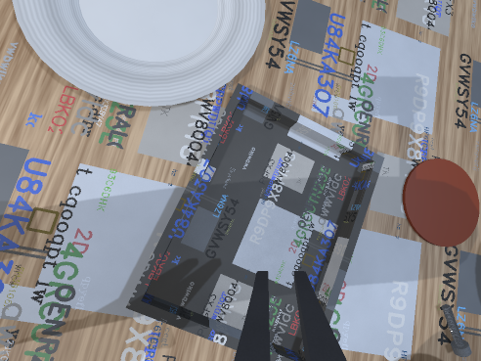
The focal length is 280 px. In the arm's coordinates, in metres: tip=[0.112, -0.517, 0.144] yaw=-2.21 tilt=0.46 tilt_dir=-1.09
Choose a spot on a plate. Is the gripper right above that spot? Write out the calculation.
Plate: pixel (139, 8)
Going straight down, the gripper lands at: (253, 250)
Gap right in the image ≈ -0.111 m
Gap up in the image ≈ 0.219 m
Image right, in the arm's axes = (cos(yaw), sin(yaw)) = (cos(-2.21), sin(-2.21)) = (-0.597, -0.803)
Image up, in the arm's axes = (-sin(yaw), cos(yaw)) = (0.803, -0.597)
Move = gap right · image right + gap up · image up = -0.111 · (-0.597, -0.803) + 0.219 · (0.803, -0.597) = (0.242, -0.042) m
Target = tip + move = (0.112, -0.517) + (0.242, -0.042) = (0.354, -0.559) m
Length of the move = √(0.242² + (-0.042)²) = 0.246 m
Lined up (within 0.02 m)? 0.246 ≥ 0.02, so no
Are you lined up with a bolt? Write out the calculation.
Bolt: pixel (458, 340)
Going straight down, the gripper lands at: (253, 250)
Gap right in the image ≈ 0.197 m
Gap up in the image ≈ -0.086 m
Image right, in the arm's axes = (cos(yaw), sin(yaw)) = (cos(-2.21), sin(-2.21)) = (-0.597, -0.803)
Image up, in the arm's axes = (-sin(yaw), cos(yaw)) = (0.803, -0.597)
Move = gap right · image right + gap up · image up = 0.197 · (-0.597, -0.803) + (-0.086) · (0.803, -0.597) = (-0.187, -0.107) m
Target = tip + move = (0.112, -0.517) + (-0.187, -0.107) = (-0.075, -0.624) m
Length of the move = √((-0.187)² + (-0.107)²) = 0.215 m
Lined up (within 0.02 m)? 0.215 ≥ 0.02, so no
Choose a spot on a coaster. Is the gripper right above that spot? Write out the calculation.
Coaster: pixel (441, 203)
Going straight down, the gripper lands at: (253, 250)
Gap right in the image ≈ 0.200 m
Gap up in the image ≈ 0.044 m
Image right, in the arm's axes = (cos(yaw), sin(yaw)) = (cos(-2.21), sin(-2.21)) = (-0.597, -0.803)
Image up, in the arm's axes = (-sin(yaw), cos(yaw)) = (0.803, -0.597)
Move = gap right · image right + gap up · image up = 0.200 · (-0.597, -0.803) + 0.044 · (0.803, -0.597) = (-0.084, -0.187) m
Target = tip + move = (0.112, -0.517) + (-0.084, -0.187) = (0.028, -0.704) m
Length of the move = √((-0.084)² + (-0.187)²) = 0.205 m
Lined up (within 0.02 m)? 0.205 ≥ 0.02, so no
